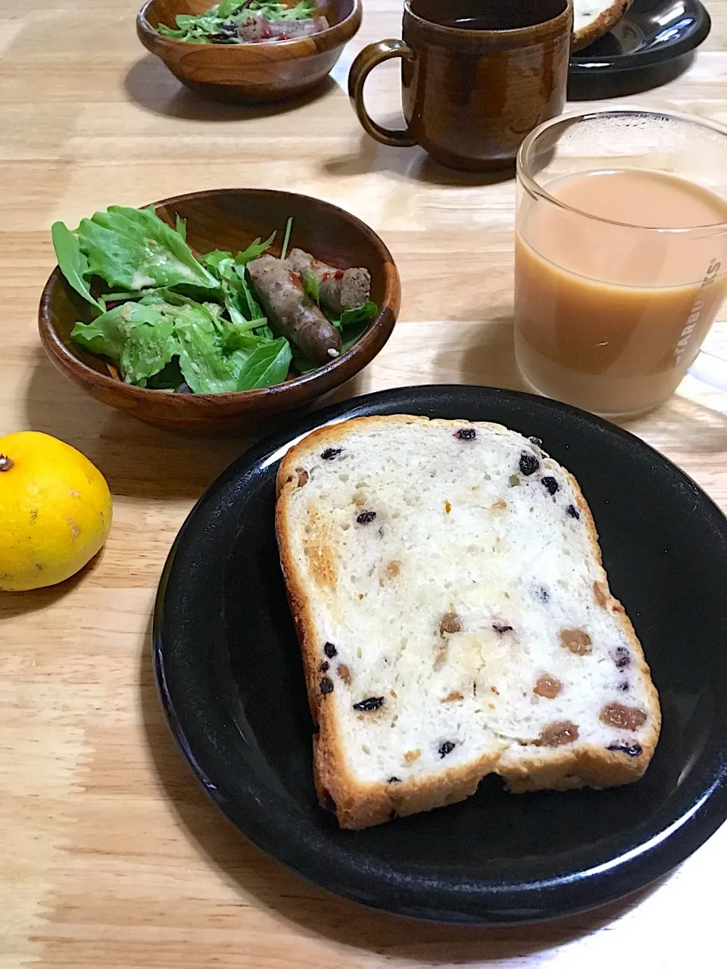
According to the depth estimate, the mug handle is 58 centimeters from the camera.
